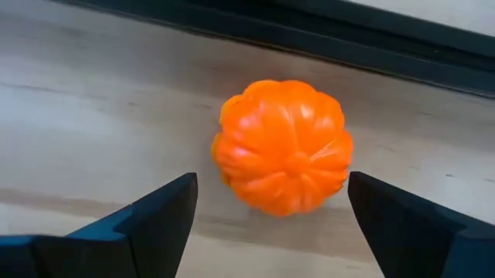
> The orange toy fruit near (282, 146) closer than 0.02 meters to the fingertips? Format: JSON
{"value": false}
